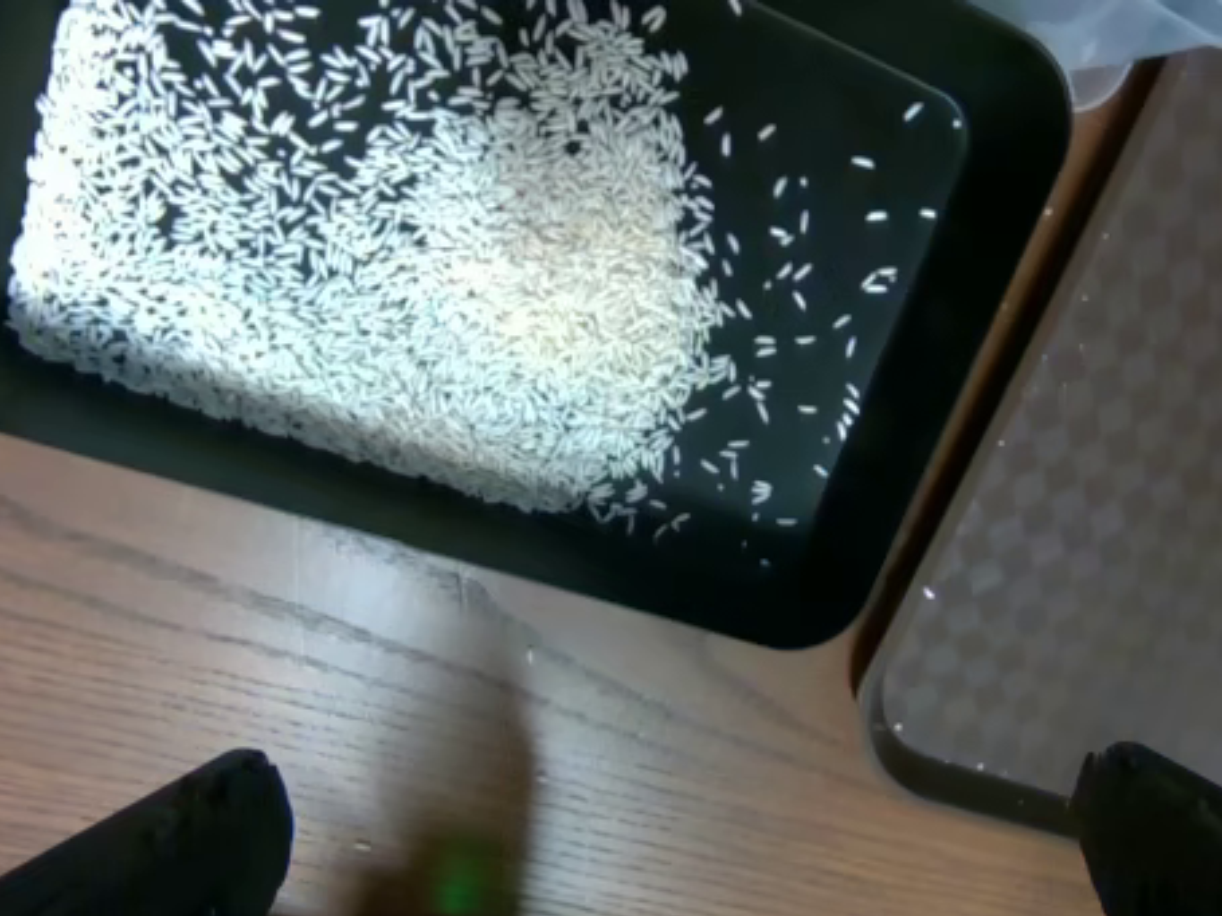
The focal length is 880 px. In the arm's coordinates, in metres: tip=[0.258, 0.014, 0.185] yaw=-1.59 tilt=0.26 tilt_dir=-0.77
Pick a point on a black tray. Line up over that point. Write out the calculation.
Black tray: pixel (925, 49)
Going straight down, the gripper lands at: (566, 434)
Offset right in the picture ≈ 0.105 m
Offset up in the picture ≈ 0.114 m
Picture right, in the arm's axes = (cos(yaw), sin(yaw)) = (cos(-1.59), sin(-1.59)) = (-0.019, -1.000)
Picture up, in the arm's axes = (-sin(yaw), cos(yaw)) = (1.000, -0.019)
Move = offset right × picture right + offset up × picture up = 0.105 × (-0.019, -1.000) + 0.114 × (1.000, -0.019) = (0.112, -0.107) m
Target = tip + move = (0.258, 0.014) + (0.112, -0.107) = (0.370, -0.093) m
Length of the move = √(0.112² + (-0.107)²) = 0.155 m
Lined up before moving (within 0.02 m)? 0.155 ≥ 0.02, so no
